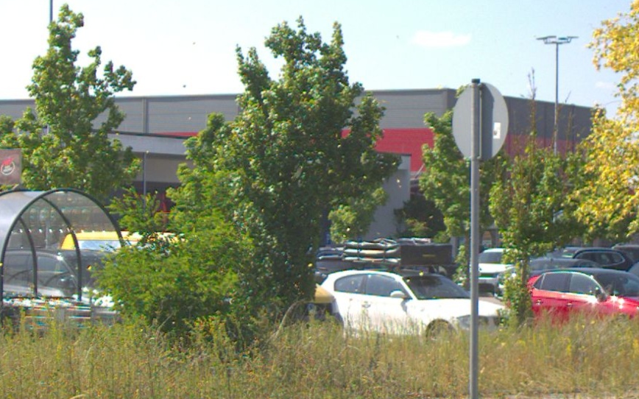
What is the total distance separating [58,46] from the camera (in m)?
52.2

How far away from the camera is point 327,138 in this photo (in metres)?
34.5

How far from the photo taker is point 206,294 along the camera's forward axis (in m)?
25.0

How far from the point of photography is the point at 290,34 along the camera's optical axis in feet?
116

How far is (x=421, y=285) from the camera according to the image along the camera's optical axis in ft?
138

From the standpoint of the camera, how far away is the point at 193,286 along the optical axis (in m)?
24.8

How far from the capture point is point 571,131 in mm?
38588

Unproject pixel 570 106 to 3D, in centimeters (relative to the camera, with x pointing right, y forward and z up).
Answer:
(380, 3859, 140)

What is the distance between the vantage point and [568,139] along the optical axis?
39.3 m

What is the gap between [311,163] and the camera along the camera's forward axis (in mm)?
34950
